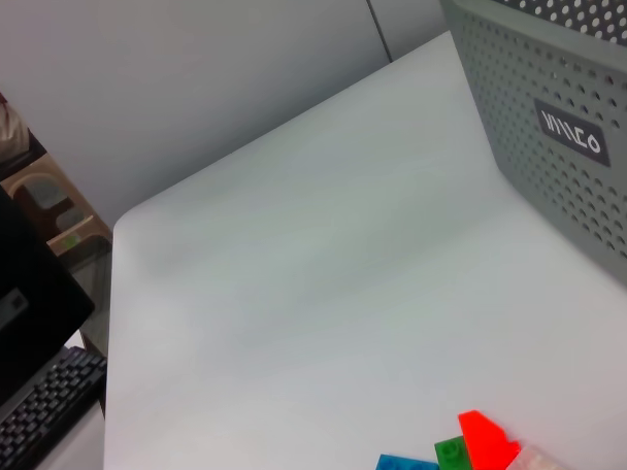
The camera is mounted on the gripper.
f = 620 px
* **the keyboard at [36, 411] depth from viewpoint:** 809 millimeters
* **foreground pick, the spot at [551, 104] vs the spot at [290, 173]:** the spot at [551, 104]
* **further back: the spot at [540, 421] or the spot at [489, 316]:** the spot at [489, 316]
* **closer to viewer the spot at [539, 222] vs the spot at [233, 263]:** the spot at [539, 222]
